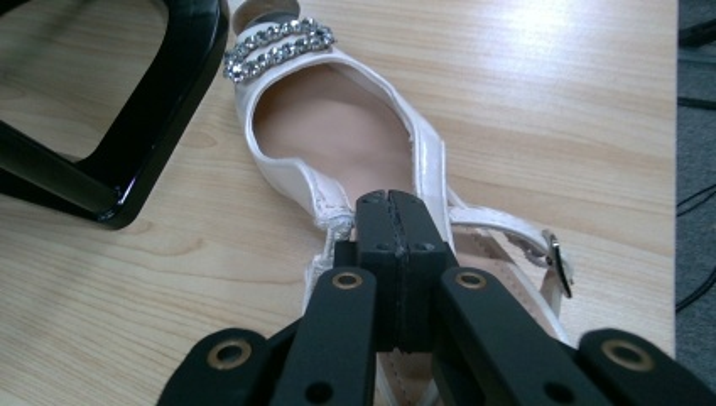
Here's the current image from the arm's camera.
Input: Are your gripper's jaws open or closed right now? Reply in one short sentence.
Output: My gripper's jaws are closed.
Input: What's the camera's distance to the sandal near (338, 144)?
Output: 191 mm.
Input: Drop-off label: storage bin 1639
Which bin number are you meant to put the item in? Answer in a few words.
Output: Bin 1639
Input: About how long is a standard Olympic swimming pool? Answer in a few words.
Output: 50 metres long
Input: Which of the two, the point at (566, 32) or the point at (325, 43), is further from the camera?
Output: The point at (566, 32).
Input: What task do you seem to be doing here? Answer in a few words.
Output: Handling a white sandal
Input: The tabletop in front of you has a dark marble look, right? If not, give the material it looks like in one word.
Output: Wood
